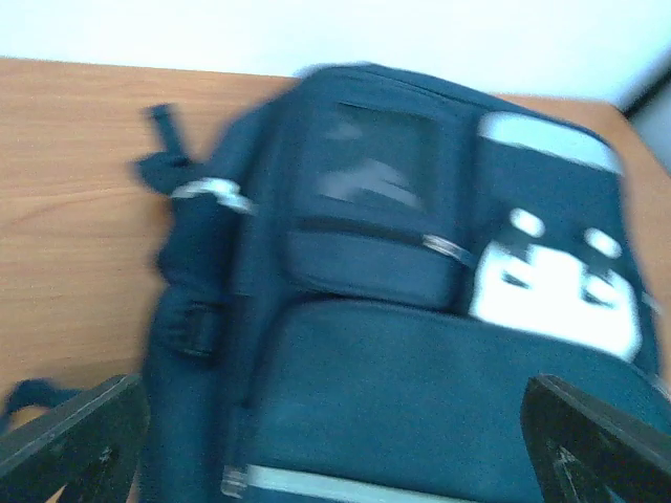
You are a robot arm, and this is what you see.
Prompt: Does the spot at pixel (506, 224) lie beyond 60 centimetres of the camera? Return a boolean.
Response: False

Prompt: Checking: how far is the bag at (419, 345) from my camera right now? (in cm)
Not visible? Then just say "null".
Response: 23.9 centimetres

